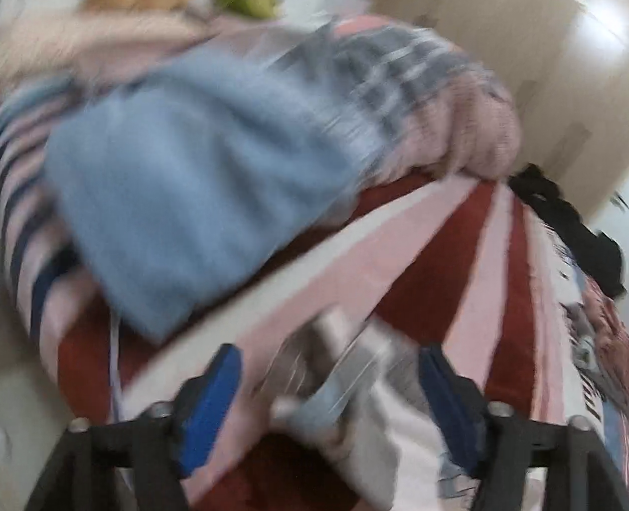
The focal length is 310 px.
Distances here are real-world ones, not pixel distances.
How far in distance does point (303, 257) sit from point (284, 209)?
8.7 cm

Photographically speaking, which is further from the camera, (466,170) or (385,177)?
(466,170)

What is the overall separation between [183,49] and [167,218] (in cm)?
44.9

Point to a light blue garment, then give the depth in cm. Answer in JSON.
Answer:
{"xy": [182, 190], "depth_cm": 17.9}

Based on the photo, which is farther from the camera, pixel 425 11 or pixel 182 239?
pixel 425 11

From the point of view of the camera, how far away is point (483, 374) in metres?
0.248

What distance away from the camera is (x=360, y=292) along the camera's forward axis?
271mm

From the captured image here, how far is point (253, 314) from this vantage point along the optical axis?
21.6 centimetres

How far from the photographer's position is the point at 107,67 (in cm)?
31.3

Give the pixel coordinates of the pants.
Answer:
(333,380)

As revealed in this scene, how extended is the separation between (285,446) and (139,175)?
0.195 meters

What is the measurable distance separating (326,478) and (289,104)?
266 millimetres

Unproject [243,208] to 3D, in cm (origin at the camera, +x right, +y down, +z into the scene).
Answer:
(-4.6, -3.0, 19.1)

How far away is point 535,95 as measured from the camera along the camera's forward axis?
139.4cm

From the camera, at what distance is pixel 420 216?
0.444 meters

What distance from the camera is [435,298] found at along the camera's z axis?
1.001 ft

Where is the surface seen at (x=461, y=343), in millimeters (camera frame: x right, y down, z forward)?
(144, 86, 270)

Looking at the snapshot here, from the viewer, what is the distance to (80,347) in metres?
0.168

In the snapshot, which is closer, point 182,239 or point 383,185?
point 182,239
